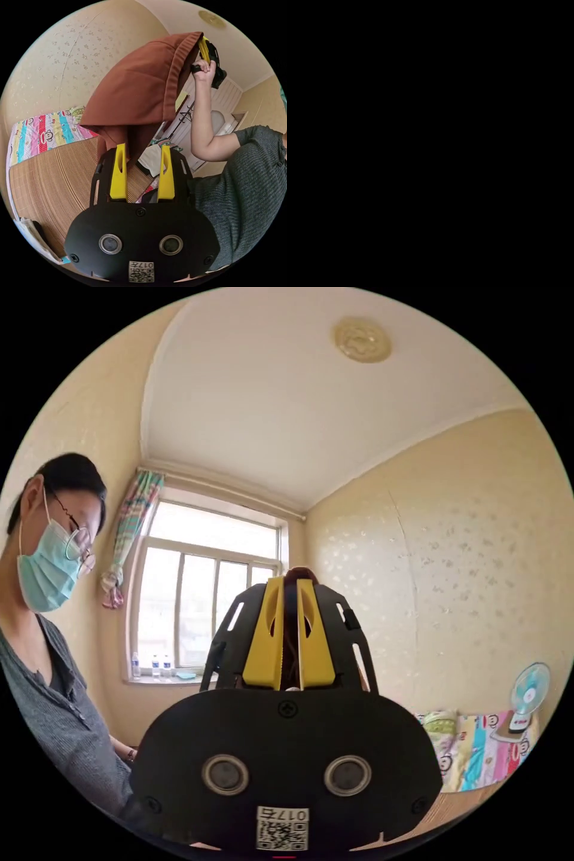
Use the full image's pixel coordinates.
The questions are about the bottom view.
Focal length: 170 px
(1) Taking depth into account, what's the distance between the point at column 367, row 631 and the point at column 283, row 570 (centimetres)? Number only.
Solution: 152.6
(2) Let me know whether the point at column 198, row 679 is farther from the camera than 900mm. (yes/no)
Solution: Yes.
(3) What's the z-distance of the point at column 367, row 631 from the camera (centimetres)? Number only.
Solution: 168.7
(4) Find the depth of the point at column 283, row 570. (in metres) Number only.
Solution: 2.626
